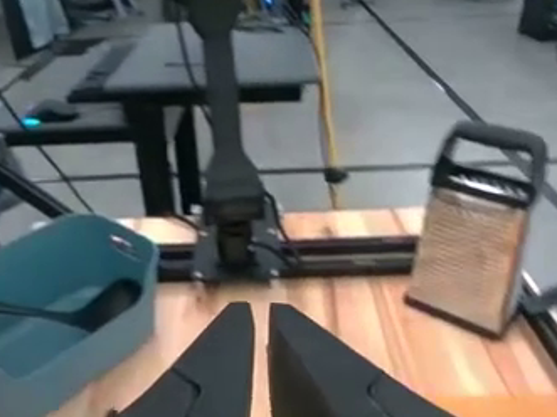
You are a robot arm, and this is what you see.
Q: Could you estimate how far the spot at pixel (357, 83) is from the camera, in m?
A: Roughly 4.440 metres.
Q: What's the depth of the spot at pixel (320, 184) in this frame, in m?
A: It's roughly 2.937 metres from the lens.
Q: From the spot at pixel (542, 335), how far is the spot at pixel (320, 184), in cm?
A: roughly 227.8 centimetres
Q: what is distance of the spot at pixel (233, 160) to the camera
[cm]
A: Somewhere near 70.9 centimetres.
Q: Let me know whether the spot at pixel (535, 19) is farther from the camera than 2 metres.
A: Yes
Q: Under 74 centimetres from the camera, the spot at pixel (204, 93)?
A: No
